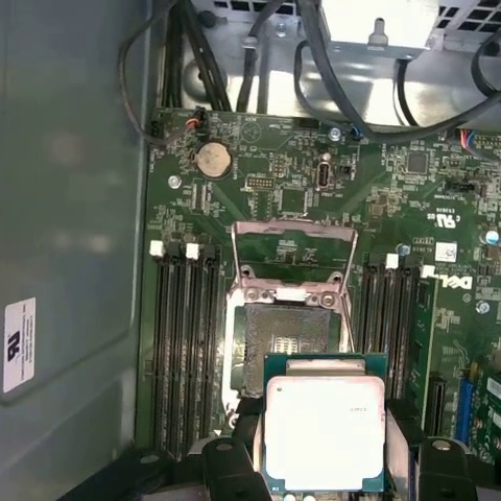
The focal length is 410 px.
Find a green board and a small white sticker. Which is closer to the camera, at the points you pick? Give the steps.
Green board: pixel (422, 198), depth: about 25.6 cm
Small white sticker: pixel (21, 313), depth: about 14.4 cm
Comparison: 14.4 < 25.6
Answer: small white sticker
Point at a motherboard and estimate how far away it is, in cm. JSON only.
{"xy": [477, 268], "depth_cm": 25.9}
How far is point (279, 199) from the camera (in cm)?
25.4
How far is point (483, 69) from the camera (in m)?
0.266
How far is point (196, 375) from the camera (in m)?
0.258
